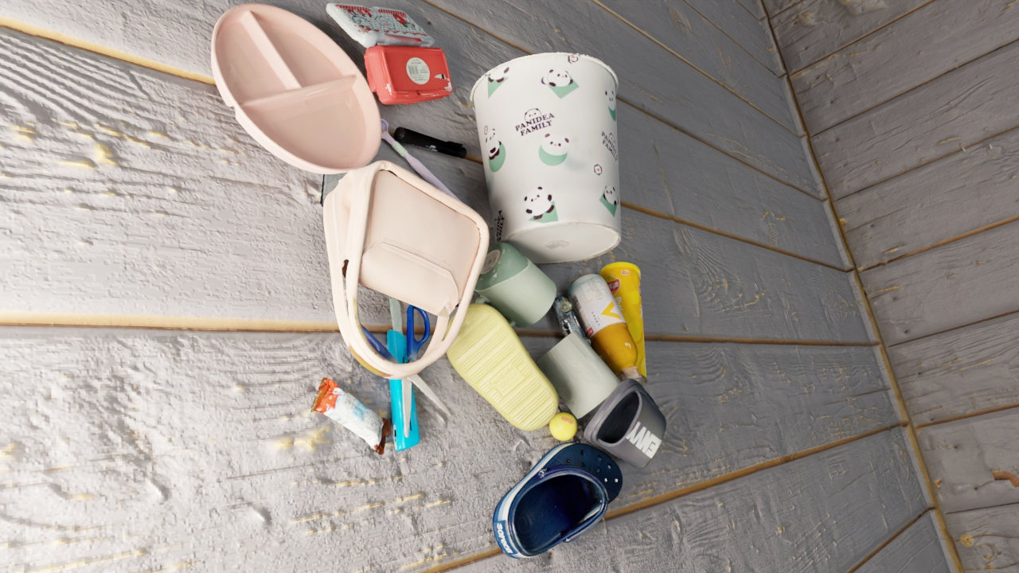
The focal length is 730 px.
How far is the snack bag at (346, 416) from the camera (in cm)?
78.9
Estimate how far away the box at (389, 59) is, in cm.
102.3
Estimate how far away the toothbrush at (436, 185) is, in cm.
94.2
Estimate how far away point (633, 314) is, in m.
1.206
